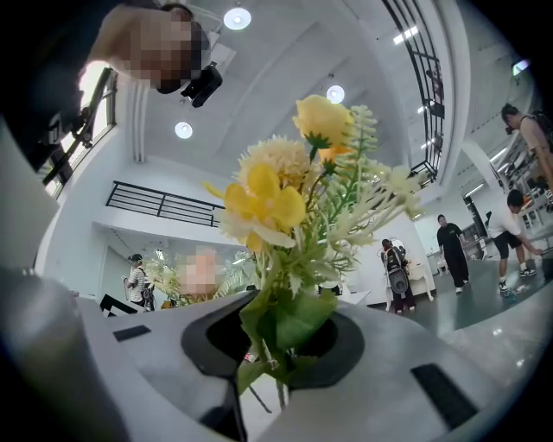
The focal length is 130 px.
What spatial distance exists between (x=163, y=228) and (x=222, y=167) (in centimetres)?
272.1

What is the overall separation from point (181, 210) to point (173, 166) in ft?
4.928

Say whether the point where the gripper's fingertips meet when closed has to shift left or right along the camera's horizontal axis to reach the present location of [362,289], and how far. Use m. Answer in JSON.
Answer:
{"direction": "right", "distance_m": 1.994}

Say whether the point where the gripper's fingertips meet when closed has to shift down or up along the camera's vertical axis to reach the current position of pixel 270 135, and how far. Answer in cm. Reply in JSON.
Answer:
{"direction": "up", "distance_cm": 282.4}

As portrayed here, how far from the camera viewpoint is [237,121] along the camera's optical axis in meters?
3.027

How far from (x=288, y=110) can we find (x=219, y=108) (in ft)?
6.113

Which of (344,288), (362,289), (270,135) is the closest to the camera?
(344,288)

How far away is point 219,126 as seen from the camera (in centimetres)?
303.0

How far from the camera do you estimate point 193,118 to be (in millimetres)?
2624

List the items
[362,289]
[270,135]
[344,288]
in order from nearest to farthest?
[344,288], [362,289], [270,135]

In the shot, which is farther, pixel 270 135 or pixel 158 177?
pixel 270 135

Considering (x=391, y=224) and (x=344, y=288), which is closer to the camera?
(x=344, y=288)

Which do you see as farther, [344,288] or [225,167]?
[225,167]

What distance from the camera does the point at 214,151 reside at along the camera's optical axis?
3643 millimetres

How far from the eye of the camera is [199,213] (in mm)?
2986

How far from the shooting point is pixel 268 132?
349.9 cm

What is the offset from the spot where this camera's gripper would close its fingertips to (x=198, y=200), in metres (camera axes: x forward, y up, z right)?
(2.976, 0.676, -2.055)

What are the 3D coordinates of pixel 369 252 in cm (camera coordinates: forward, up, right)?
(278.6, -68.7, 225.7)

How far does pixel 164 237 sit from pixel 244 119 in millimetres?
3688

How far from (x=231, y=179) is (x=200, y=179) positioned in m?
1.061

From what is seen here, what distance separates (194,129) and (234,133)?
46.21 inches

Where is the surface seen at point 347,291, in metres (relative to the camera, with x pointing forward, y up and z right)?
(1.384, -0.818, 0.861)

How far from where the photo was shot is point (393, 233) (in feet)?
8.268

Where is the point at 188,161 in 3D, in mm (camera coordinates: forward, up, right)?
(3327, 1922, -2707)

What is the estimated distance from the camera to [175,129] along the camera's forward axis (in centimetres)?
227.8

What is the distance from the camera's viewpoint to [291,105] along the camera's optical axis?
2.860 metres

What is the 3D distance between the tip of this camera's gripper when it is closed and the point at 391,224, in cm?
379.2
